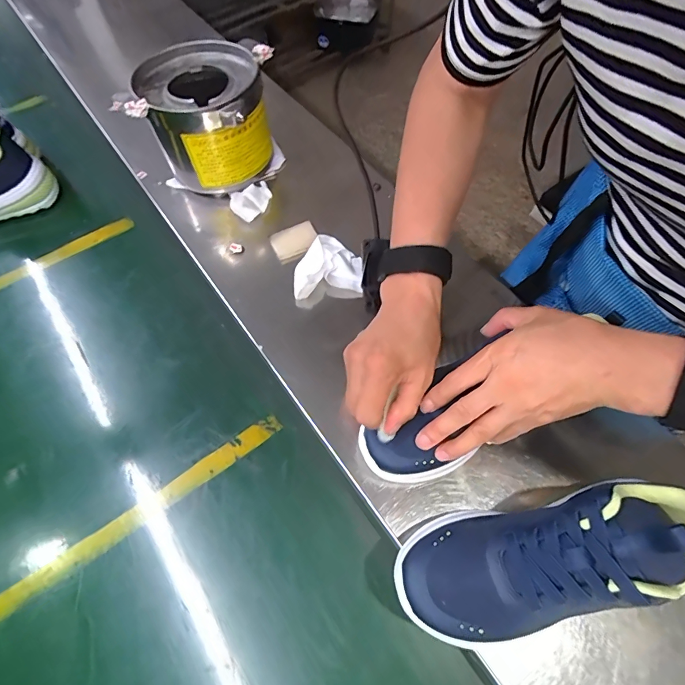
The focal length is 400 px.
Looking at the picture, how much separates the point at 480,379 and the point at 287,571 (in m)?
0.230

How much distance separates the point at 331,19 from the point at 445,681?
2108 mm

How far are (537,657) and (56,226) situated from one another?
723 millimetres

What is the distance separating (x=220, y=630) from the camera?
31.5cm

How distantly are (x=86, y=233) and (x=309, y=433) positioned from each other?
398mm

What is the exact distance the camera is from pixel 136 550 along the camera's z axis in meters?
0.346

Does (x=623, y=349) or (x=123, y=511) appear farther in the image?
(x=123, y=511)

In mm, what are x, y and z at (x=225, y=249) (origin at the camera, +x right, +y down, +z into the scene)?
(-137, -108, 463)

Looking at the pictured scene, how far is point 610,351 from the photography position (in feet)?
0.836

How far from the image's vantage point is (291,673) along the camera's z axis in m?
0.304

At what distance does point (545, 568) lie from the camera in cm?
25.5

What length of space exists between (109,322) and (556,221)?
0.546m

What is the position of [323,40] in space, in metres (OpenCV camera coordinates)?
(-0.083, -1.298, 1.705)

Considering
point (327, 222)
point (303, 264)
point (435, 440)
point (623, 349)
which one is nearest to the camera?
point (623, 349)

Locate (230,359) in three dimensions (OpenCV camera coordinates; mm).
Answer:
(-121, 18, 429)

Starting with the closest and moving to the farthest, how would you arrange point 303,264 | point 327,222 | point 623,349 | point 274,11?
point 623,349 → point 303,264 → point 327,222 → point 274,11

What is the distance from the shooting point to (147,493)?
14.47 inches

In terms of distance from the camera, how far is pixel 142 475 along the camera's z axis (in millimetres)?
375

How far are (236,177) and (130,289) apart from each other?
19.3cm

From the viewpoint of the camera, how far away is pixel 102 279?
0.497 m

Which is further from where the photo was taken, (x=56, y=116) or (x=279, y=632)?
(x=56, y=116)

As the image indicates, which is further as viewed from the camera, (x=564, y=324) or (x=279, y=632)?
(x=279, y=632)

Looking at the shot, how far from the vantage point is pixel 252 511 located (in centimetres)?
36.1
